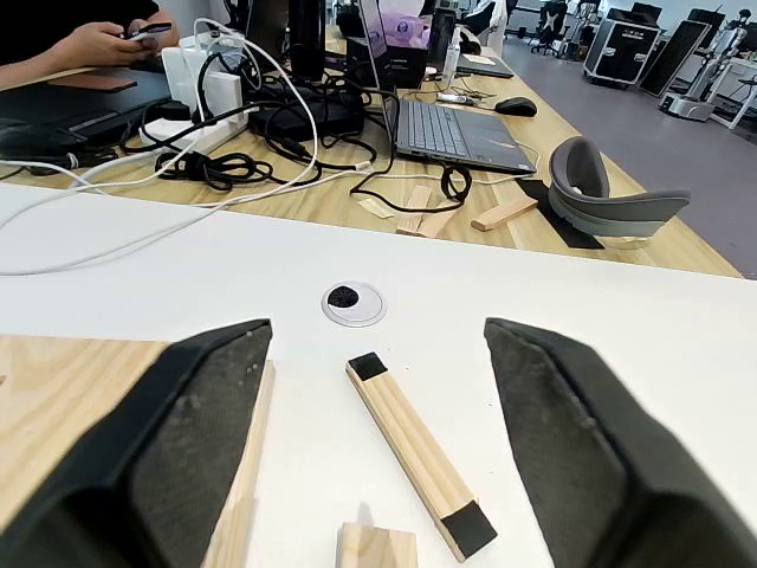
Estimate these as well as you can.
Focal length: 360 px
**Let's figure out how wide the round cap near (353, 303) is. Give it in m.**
I'd say 0.055 metres.

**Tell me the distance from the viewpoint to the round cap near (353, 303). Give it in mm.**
It's 308 millimetres away.

